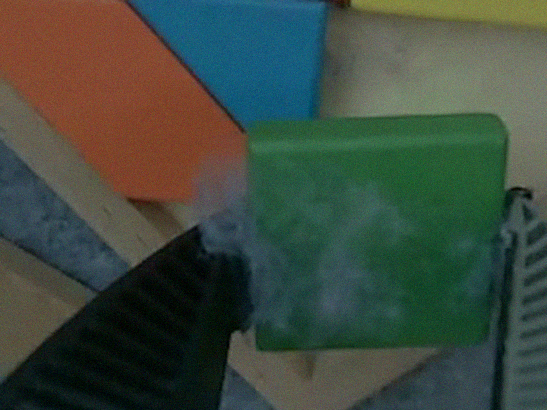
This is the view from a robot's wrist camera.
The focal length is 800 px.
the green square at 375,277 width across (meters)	0.035
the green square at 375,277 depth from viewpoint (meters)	0.118
